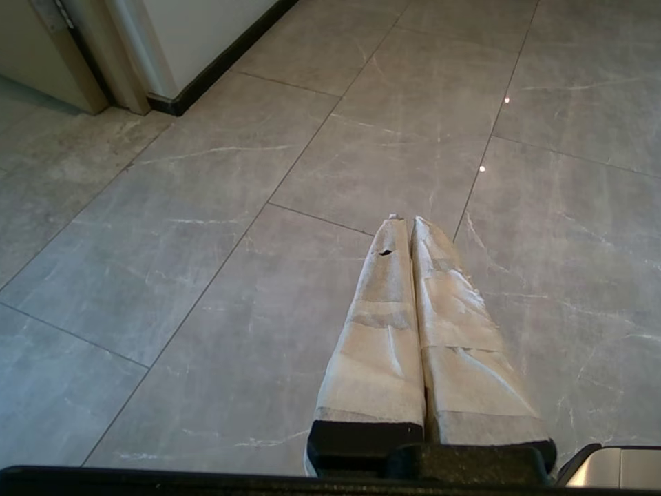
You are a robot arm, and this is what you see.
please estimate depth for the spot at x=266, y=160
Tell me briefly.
44.1 inches.
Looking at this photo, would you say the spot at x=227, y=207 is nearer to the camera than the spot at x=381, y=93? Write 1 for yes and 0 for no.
1
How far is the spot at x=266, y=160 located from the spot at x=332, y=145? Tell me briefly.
Estimated: 6.8 inches.
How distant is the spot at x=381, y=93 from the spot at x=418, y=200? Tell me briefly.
Around 16.5 inches.
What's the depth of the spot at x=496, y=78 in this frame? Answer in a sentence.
It's about 50.4 inches away.
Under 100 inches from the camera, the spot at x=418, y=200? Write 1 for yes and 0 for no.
1
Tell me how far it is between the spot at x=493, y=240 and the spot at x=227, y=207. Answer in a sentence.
That's roughly 23.2 inches.
